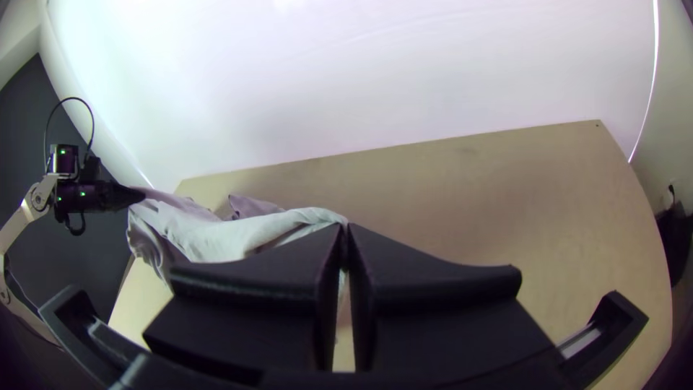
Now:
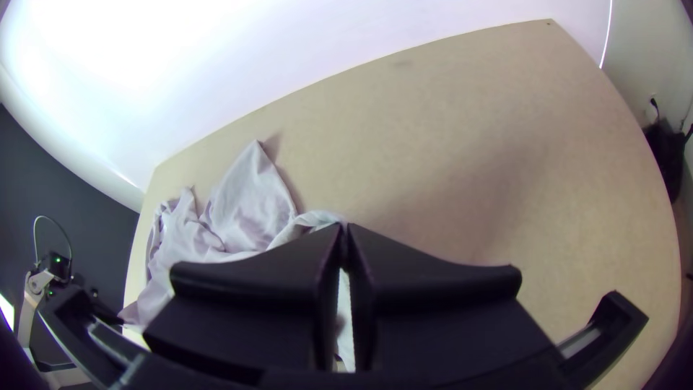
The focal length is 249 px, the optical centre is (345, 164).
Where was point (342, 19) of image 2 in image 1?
[417, 93]
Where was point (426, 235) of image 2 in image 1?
hidden
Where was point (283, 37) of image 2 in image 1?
[355, 96]
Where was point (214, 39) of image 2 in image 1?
[282, 78]
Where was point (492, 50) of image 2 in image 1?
[547, 149]
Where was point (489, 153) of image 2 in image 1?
[534, 253]
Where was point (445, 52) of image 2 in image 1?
[506, 145]
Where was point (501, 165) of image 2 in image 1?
[543, 264]
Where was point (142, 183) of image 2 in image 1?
[162, 188]
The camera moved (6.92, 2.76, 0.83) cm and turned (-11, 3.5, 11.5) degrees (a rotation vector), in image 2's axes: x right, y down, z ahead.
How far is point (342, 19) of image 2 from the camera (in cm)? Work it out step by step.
In image 1: (417, 93)
Lens distortion: too large to triangulate
Estimated depth: about 35.8 cm
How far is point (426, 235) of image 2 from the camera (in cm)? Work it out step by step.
In image 1: hidden, so can't triangulate
Estimated depth: about 22.7 cm
